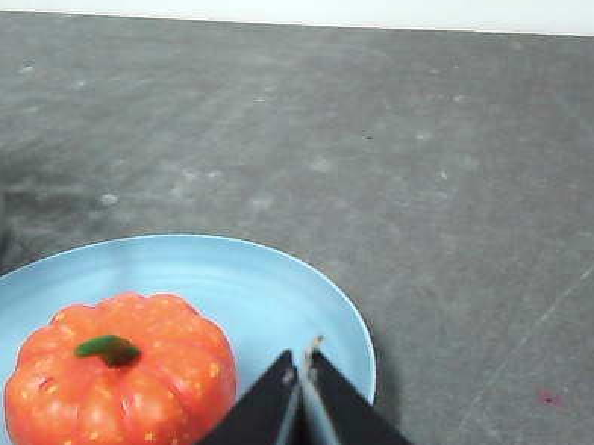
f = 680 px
Give the depth of the pumpkin at 118,394 relative to the camera. Roughly is fine. Answer in a sentence.

The photo places the pumpkin at 118,394 at a depth of 224mm.

Tell which is farther away: the surface at 478,47 or the surface at 429,303. Answer in a sentence.

Depth comparison of the surface at 478,47 and the surface at 429,303: the farther is the surface at 478,47.

what depth is the surface at 555,121 at
Roughly is fine. Answer in a sentence.

The photo places the surface at 555,121 at a depth of 522mm.

Which is further into the scene, the surface at 296,183 or the surface at 356,129? Answer in a sentence.

Of the surface at 296,183 and the surface at 356,129, the one with the larger depth is the surface at 356,129.

What distance is the surface at 347,253 from the camera at? Roughly is fine. Answer in a sentence.

The surface at 347,253 lies at roughly 384mm from the camera.

Range to the surface at 491,205? Roughly is fine. Answer in a sentence.

In this image, the depth of the surface at 491,205 is roughly 422mm.

